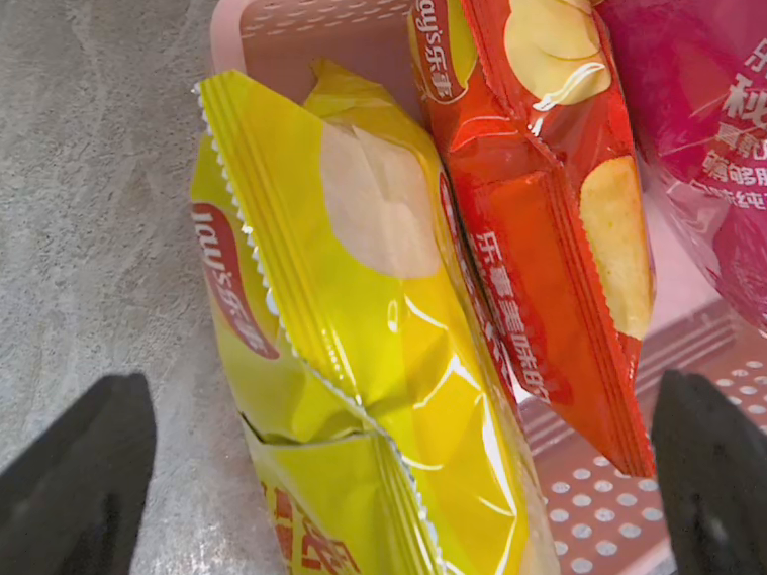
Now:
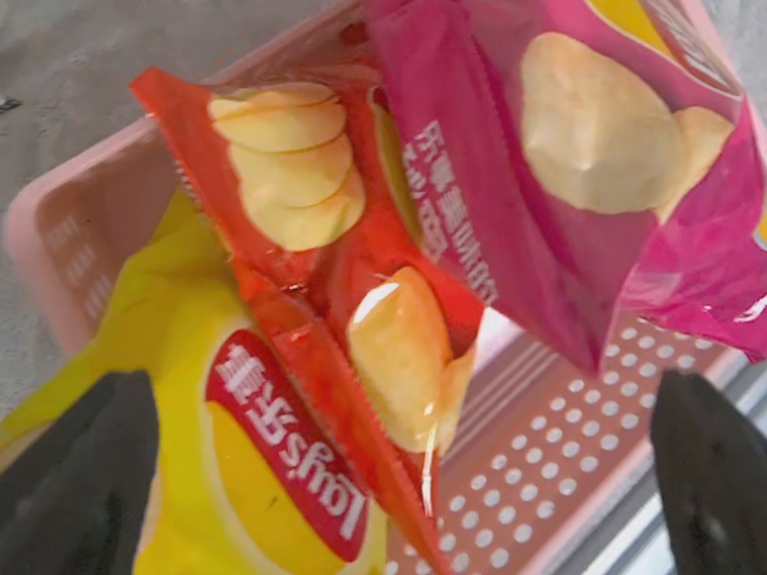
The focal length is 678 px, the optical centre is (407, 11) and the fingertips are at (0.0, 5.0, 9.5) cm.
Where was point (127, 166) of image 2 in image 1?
[307, 24]
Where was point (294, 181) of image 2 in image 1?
[560, 30]
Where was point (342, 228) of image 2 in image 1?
[589, 92]
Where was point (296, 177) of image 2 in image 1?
[563, 27]
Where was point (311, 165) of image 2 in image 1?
[578, 23]
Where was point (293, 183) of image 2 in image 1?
[559, 32]
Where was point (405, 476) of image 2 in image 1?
[620, 353]
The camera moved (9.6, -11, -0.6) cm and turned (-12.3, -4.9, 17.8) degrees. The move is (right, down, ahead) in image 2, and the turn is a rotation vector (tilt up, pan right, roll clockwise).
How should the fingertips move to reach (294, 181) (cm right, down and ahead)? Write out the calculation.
Match in image 1: (560, 30)
Lens distortion: small
Without the rotation = (560, 30) rotated by (12.3, 4.9, -17.8) degrees = (601, -176)
Shift in y = -176 - 181 = -357 px
Pixels from centre = -176 - 11 = -187 px
Depth = (focal length × move down - pixels from centre × move ahead) / shift = (678 × (-11) - (-187) × (-0.6)) / (-357) = (-7458 - 112.2) / (-357) = -7570.2 / (-357) = 21.2 cm
Right of the camera ≈ -3.5 cm
Down from the camera ≈ 5.0 cm
From the fingertips = (right, down, depth) - fingertips = (-3.5, 5.0, 21.2) - (0.0, 5.0, 9.5) = (-3.5, 0.0, 11.7) cm
Is that point where the fingertips would close? no
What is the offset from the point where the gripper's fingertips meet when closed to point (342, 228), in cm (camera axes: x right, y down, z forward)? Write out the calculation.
Match in image 1: (589, 92)
Lens distortion: small
Without the rotation = (589, 92) rotated by (12.3, 4.9, -17.8) degrees = (647, -123)
Shift in y = -123 - 228 = -351 px
Pixels from centre = -123 - 11 = -134 px
Depth = (focal length × move down - pixels from centre × move ahead) / shift = (678 × (-11) - (-134) × (-0.6)) / (-351) = (-7458 - 80.4) / (-351) = -7538.4 / (-351) = 21.5 cm
Right of the camera ≈ -2.1 cm
Down from the camera ≈ 6.4 cm
From the fingertips = (right, down, depth) - fingertips = (-2.1, 6.4, 21.5) - (0.0, 5.0, 9.5) = (-2.1, 1.4, 12.0) cm
Is that point where the fingertips would close? no
